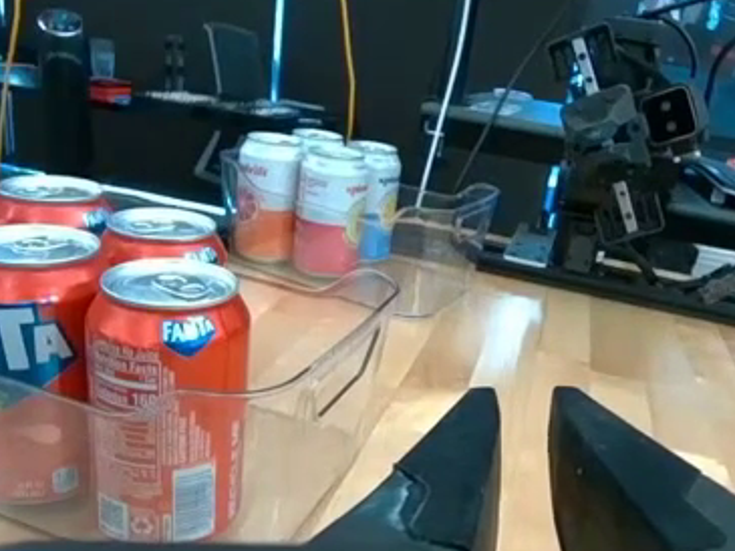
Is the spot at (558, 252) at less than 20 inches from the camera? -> no
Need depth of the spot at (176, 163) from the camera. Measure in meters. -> 2.606 meters from the camera.
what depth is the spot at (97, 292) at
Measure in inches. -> About 11.8 inches from the camera.
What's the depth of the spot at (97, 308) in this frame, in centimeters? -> Its depth is about 27.2 centimeters.
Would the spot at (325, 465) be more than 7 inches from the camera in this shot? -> yes
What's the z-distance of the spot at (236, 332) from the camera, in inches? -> It's 11.0 inches away.
